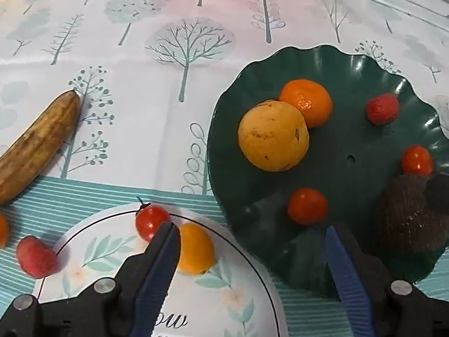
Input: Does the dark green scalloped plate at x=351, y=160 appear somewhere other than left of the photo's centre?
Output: Yes
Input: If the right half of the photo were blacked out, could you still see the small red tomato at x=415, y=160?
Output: No
